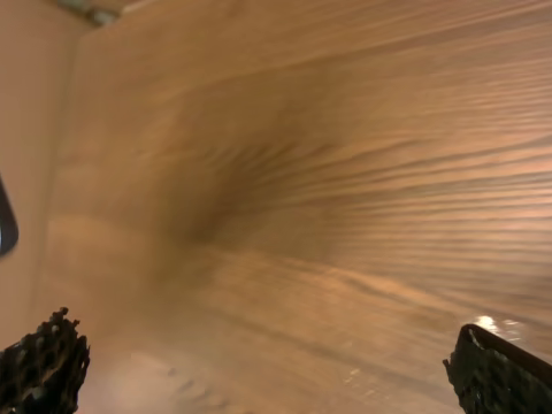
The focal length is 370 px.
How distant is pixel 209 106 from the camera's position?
486 mm

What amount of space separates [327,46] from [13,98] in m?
0.658

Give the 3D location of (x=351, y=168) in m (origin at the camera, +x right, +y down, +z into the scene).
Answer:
(0.070, -0.036, 0.348)

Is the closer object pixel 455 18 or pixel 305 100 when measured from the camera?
pixel 455 18

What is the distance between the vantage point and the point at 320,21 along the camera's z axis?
1.283ft

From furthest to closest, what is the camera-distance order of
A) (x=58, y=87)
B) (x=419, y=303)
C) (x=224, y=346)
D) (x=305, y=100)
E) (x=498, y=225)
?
(x=58, y=87) > (x=224, y=346) > (x=305, y=100) > (x=419, y=303) > (x=498, y=225)

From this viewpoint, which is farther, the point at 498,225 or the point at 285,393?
the point at 285,393

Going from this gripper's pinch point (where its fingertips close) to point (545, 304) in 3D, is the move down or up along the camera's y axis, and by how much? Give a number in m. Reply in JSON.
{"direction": "down", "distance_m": 0.030}

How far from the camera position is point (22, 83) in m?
0.726

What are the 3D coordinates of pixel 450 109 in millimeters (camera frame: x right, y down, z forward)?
(140, -78, 299)

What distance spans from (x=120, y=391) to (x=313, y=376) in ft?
1.124

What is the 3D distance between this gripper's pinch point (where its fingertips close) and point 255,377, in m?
0.328

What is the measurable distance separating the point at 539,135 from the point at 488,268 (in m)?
0.100

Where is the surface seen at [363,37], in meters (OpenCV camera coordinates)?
(0.085, -0.163, 0.356)

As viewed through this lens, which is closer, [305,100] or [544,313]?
[544,313]

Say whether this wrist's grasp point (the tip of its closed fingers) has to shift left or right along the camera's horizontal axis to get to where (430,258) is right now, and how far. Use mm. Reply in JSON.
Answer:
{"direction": "right", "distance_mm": 123}

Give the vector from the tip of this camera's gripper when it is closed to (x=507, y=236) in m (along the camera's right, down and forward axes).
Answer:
(0.165, -0.014, 0.169)

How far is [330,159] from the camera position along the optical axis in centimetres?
36.3

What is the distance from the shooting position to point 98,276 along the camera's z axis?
61.4cm

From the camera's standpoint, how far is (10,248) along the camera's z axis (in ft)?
0.380

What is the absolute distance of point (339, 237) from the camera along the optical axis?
0.347 meters

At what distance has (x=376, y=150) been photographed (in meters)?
0.334

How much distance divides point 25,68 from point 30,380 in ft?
2.793

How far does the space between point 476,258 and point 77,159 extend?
0.702 metres

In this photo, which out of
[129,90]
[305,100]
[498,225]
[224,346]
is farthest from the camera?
[129,90]

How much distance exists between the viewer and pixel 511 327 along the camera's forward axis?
0.842ft

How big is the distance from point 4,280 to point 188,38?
0.593 meters
